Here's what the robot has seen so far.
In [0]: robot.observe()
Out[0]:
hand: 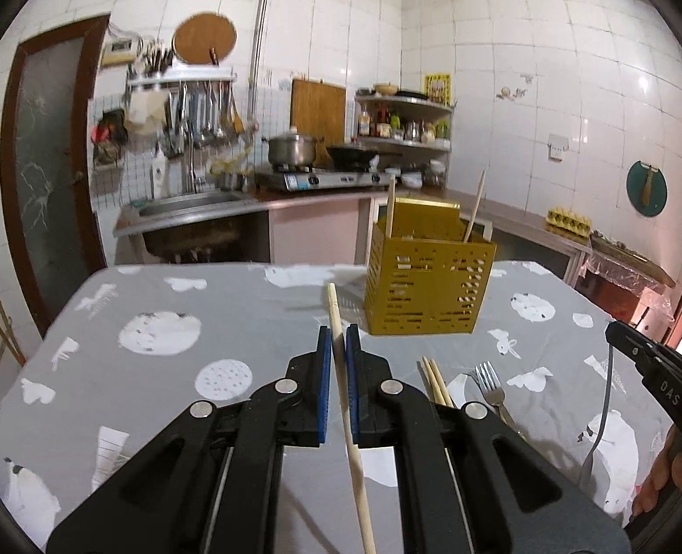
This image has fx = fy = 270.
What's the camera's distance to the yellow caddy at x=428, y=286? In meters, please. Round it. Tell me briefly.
It's about 0.32 meters away.
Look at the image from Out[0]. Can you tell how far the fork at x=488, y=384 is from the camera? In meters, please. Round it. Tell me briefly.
Its depth is about 0.27 meters.
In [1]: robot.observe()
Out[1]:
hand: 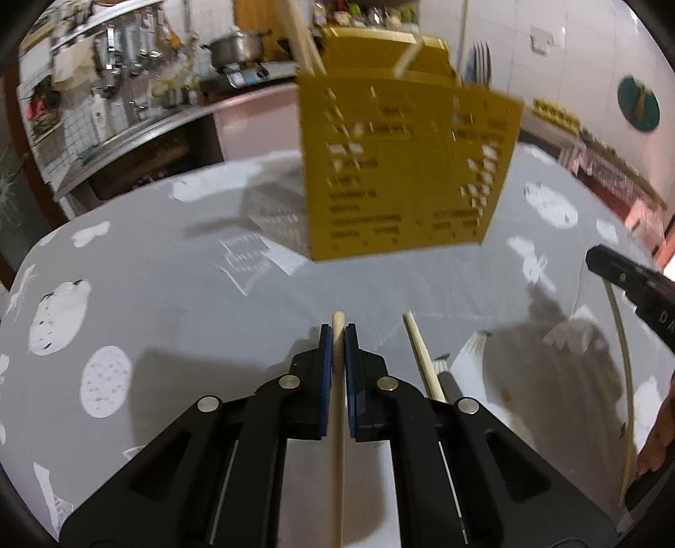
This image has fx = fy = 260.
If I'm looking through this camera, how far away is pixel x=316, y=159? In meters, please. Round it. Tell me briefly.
Estimated at 0.14 meters.
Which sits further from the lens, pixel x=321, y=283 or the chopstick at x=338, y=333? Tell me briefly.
Pixel x=321, y=283 sits farther back.
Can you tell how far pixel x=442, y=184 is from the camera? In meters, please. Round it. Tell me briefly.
That's 0.16 meters.
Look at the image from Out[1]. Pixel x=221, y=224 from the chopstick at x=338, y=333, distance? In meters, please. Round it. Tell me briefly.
0.16 meters
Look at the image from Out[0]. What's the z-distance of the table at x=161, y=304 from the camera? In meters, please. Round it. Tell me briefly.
I'd say 0.35 meters.
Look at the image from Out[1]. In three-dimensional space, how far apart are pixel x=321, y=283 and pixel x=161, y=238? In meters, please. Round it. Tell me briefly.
Roughly 0.17 meters.
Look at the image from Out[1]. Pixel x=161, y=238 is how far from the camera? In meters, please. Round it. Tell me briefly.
The camera is 0.21 meters from pixel x=161, y=238.
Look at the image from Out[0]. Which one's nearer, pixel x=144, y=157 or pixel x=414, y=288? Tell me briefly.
It's pixel x=414, y=288.
